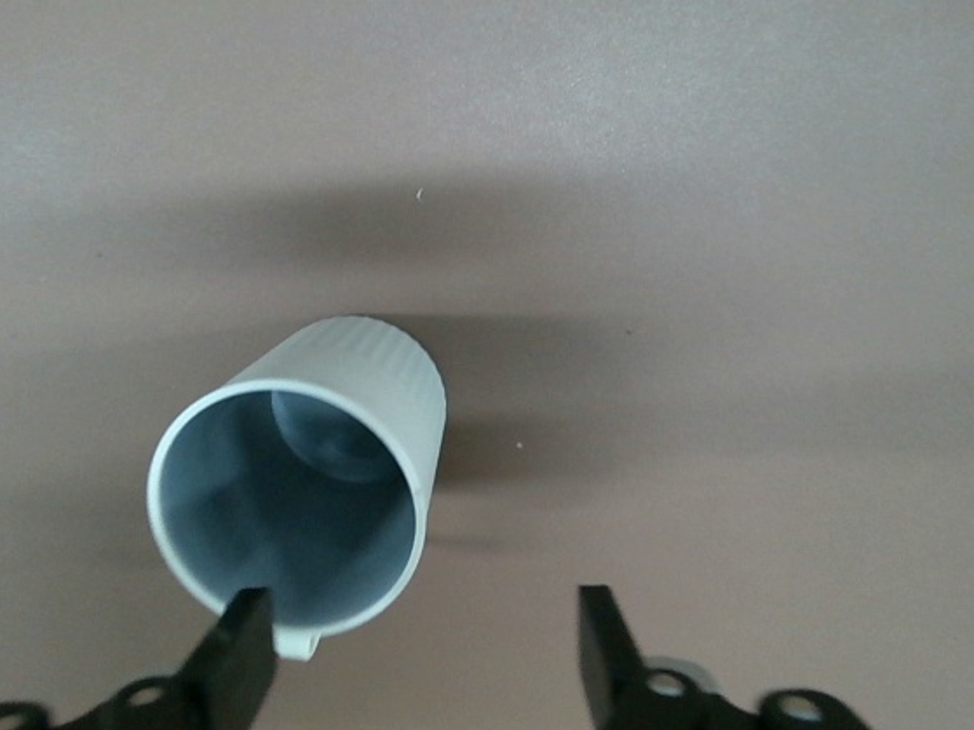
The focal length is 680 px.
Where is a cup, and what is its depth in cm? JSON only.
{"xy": [290, 481], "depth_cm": 27.9}
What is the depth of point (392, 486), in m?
0.29
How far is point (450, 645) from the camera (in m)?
0.33
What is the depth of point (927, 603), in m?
0.30
